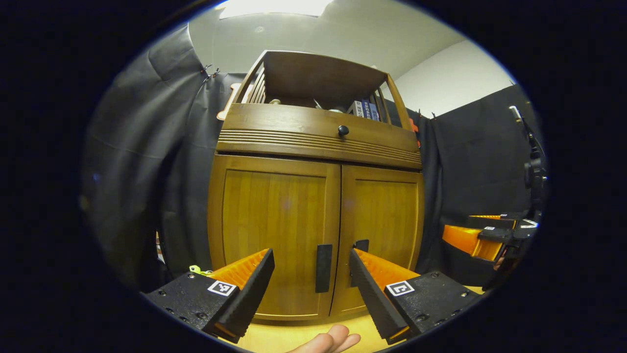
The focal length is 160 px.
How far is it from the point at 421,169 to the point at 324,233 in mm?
350

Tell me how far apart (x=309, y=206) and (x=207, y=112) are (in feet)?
2.74

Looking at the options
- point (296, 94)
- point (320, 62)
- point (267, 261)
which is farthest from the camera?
point (296, 94)

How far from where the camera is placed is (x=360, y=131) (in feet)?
1.22

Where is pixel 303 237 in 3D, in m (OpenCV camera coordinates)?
(-0.019, 0.132, 0.293)

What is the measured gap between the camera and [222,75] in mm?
739

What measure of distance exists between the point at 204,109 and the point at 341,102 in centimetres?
80.0

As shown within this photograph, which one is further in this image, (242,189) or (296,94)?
(296,94)

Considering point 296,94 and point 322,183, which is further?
point 296,94

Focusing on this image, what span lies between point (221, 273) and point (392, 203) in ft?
1.26

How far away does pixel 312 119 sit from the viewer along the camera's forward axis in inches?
13.83

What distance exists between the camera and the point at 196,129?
614mm

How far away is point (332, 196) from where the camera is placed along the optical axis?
0.32m

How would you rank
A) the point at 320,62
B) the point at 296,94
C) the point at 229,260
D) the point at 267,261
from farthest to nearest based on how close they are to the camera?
the point at 296,94 → the point at 320,62 → the point at 229,260 → the point at 267,261

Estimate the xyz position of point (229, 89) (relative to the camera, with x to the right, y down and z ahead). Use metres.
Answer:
(-0.522, -0.633, 0.727)

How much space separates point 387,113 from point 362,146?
399 mm

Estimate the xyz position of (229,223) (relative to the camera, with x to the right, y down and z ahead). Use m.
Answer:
(-0.162, 0.098, 0.260)

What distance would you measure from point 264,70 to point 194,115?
0.47 metres

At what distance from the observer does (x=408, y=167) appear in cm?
37.8

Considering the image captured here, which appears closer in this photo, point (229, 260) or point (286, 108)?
point (229, 260)

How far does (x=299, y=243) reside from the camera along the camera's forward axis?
0.946ft

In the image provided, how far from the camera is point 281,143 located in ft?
1.04

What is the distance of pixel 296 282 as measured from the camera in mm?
268
